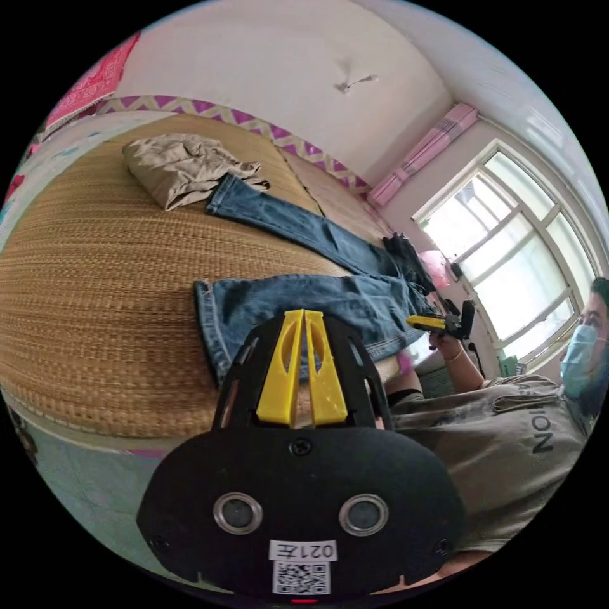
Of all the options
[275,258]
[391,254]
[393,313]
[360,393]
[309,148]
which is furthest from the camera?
[309,148]

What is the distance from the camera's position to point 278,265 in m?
0.41

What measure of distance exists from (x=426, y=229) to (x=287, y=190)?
2.36 meters

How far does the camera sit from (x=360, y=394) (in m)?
0.07

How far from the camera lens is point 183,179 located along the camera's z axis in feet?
0.89

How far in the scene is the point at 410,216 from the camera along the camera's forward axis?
82.84 inches

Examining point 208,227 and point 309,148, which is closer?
point 208,227

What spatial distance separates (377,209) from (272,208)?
2621mm

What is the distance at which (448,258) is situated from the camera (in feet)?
6.22

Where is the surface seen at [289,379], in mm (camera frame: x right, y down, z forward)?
(-7, 31, 76)

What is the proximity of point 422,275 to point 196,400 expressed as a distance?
1.44m

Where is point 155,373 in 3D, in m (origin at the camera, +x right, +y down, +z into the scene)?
(-0.190, 0.081, 0.170)

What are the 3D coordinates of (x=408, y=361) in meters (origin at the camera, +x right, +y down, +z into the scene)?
(0.360, 0.181, 0.559)

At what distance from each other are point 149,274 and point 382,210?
3029 millimetres

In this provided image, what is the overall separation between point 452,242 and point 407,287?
183.2 centimetres

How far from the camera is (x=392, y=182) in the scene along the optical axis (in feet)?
6.77

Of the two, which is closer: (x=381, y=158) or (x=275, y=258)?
(x=275, y=258)

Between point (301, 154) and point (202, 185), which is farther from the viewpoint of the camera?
point (301, 154)

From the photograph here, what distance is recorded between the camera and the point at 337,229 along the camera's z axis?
0.78 metres

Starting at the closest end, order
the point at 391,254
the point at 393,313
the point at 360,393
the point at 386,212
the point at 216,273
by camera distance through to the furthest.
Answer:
the point at 360,393 < the point at 216,273 < the point at 393,313 < the point at 391,254 < the point at 386,212

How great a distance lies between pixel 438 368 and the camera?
1.69 m

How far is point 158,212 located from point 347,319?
0.51m

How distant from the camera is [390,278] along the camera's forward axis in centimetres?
78.3
